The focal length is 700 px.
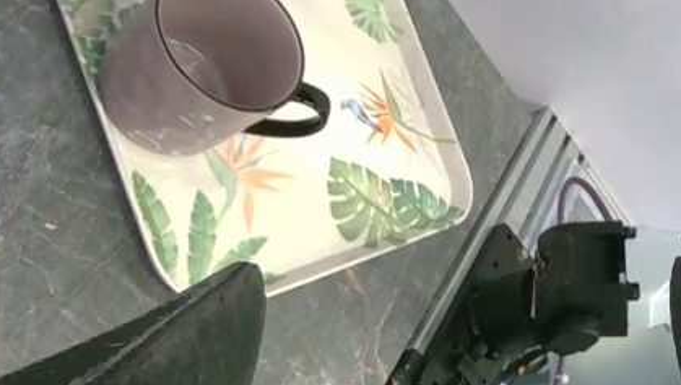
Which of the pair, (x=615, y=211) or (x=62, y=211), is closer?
(x=62, y=211)

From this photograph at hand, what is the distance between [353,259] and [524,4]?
14.29 inches

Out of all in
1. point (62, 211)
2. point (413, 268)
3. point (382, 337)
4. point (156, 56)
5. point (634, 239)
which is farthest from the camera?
point (413, 268)

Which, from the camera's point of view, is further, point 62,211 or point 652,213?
point 652,213

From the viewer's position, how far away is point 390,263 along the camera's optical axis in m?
0.546

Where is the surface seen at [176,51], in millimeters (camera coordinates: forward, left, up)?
(467, 100, 89)

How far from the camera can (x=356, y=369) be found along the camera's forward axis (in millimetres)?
493

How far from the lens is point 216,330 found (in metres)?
0.126

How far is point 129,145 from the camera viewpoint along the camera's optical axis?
1.430 feet

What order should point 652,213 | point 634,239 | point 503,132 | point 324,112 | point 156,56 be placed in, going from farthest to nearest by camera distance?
point 652,213, point 503,132, point 634,239, point 324,112, point 156,56

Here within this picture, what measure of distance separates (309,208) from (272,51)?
0.123 m

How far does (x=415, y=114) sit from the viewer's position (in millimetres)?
616

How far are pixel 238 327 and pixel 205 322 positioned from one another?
0.017 m

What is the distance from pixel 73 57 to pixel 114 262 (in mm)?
123

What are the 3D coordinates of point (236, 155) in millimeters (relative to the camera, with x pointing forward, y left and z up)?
(481, 65, 25)

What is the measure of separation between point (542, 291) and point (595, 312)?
0.045m

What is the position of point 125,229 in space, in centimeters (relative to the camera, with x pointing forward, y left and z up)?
(42.5, 11.8, -2.1)

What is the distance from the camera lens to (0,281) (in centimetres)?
37.7

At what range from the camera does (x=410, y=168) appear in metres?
0.590

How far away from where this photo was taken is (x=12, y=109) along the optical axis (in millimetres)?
408

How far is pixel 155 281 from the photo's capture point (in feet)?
1.397

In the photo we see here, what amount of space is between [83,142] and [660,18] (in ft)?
1.755

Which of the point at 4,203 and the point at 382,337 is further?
the point at 382,337
